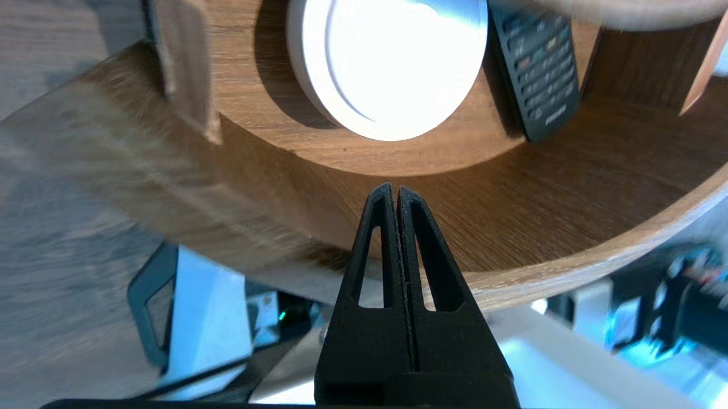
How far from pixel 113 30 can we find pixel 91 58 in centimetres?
5.1

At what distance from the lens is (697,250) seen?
45.2 cm

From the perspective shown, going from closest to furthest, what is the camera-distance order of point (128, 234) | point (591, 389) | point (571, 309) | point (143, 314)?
point (591, 389)
point (571, 309)
point (143, 314)
point (128, 234)

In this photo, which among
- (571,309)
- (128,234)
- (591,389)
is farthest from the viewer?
(128,234)

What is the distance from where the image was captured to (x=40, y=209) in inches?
22.58

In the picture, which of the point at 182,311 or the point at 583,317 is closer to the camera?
the point at 583,317

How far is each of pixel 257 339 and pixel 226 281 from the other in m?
0.131

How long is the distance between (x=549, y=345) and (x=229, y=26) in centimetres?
29.4

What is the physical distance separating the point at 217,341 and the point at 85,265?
1.017 feet

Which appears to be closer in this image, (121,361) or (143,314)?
(143,314)

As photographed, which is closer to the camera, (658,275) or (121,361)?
(658,275)

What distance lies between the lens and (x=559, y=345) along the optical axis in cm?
27.4

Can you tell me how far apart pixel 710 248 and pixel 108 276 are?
91.2 cm

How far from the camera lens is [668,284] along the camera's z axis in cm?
45.5

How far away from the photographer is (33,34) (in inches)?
18.28

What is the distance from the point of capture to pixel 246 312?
51.4 centimetres

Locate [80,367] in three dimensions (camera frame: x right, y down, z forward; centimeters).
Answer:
(-53.6, 30.2, 68.8)

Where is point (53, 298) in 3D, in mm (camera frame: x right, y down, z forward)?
(-536, 157, 628)

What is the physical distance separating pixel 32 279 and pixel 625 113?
0.834m

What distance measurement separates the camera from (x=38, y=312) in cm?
63.0

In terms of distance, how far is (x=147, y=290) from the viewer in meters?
0.459

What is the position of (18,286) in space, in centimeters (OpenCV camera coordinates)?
(-57.5, 13.0, 60.6)

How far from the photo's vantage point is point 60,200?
0.578 m
